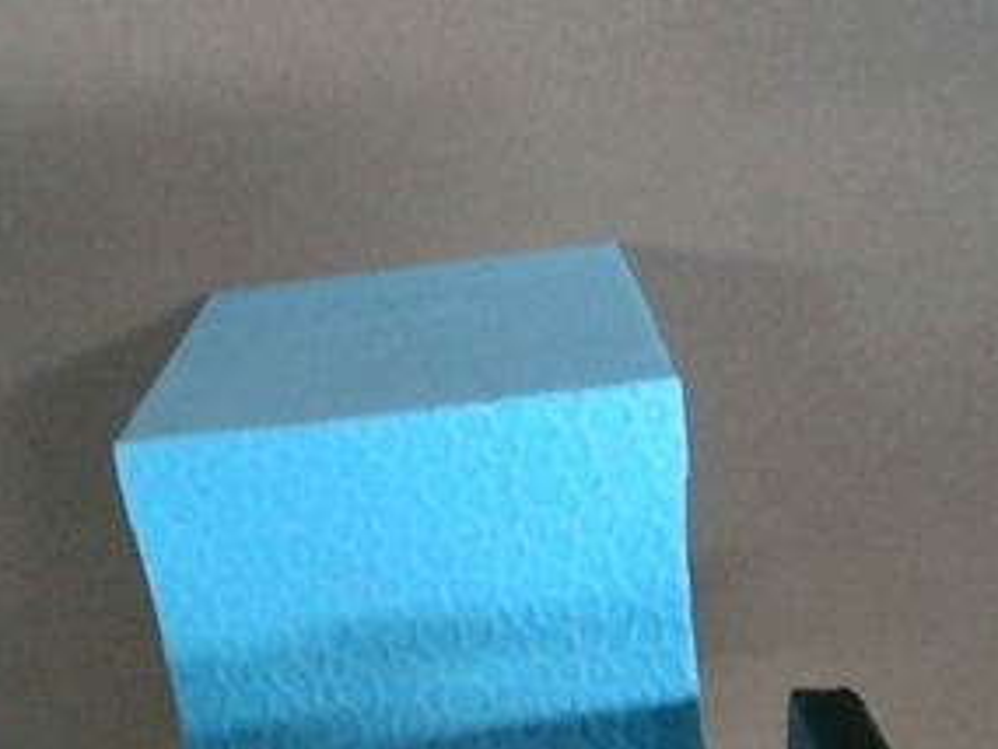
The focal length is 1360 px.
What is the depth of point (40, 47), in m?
0.186
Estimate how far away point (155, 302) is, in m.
0.195
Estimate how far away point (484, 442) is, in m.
0.134
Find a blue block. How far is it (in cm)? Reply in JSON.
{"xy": [418, 589], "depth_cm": 13.7}
